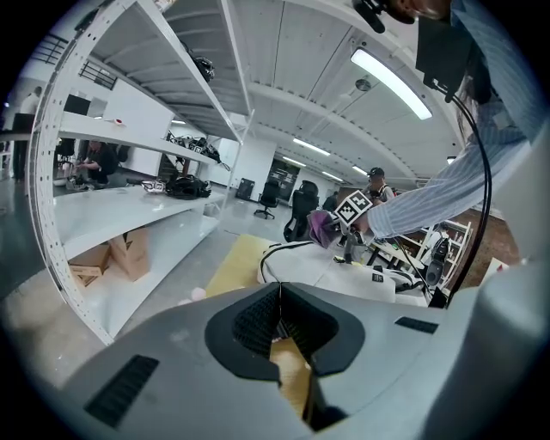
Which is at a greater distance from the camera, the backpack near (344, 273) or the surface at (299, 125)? the surface at (299, 125)
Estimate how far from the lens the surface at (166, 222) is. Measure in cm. around 133.6 cm
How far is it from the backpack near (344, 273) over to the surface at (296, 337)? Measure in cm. around 27.7 cm
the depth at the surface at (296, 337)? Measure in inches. around 3.0 in
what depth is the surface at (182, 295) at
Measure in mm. around 778 mm
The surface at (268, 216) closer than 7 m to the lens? yep
